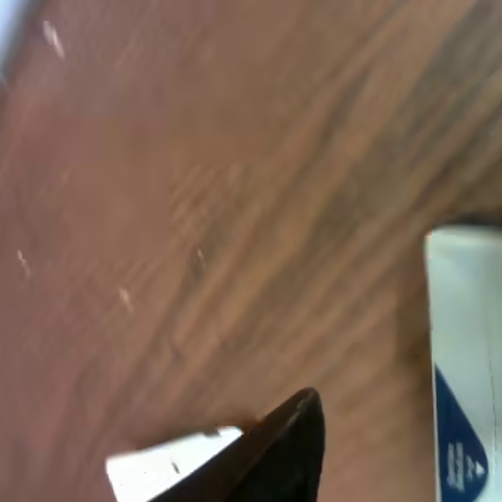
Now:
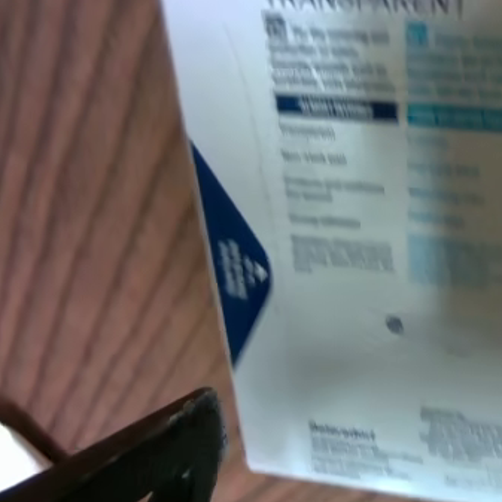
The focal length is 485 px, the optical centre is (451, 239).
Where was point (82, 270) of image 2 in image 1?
[377, 333]
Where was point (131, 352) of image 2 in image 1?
[389, 415]
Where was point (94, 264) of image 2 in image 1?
[391, 331]
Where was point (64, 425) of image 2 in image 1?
hidden
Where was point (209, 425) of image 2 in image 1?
on the gripper
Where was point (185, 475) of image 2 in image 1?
on the gripper
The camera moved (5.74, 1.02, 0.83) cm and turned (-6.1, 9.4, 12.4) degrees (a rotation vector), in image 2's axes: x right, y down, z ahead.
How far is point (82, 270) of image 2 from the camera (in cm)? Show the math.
Match in image 1: (377, 333)
Lens distortion: small
Corrected for the turn = (377, 333) rotated by (6.1, -9.4, -12.4) degrees = (312, 306)
Shift in x = 312 - 82 = 230 px
Pixels from centre = 312 - 451 = -139 px
Depth = (focal length * move right - pixels from centre * move ahead) / shift = (485 * 5.74 - (-139) * 0.83) / 230 = (2783.9 - (-115.37)) / 230 = 2899.27 / 230 = 12.6 cm
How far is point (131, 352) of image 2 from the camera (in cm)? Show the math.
Match in image 1: (389, 415)
Lens distortion: small
Corrected for the turn = (389, 415) rotated by (6.1, -9.4, -12.4) degrees = (344, 380)
Shift in x = 344 - 131 = 213 px
Pixels from centre = 344 - 451 = -107 px
Depth = (focal length * move right - pixels from centre * move ahead) / shift = (485 * 5.74 - (-107) * 0.83) / 213 = (2783.9 - (-88.81)) / 213 = 2872.71 / 213 = 13.5 cm
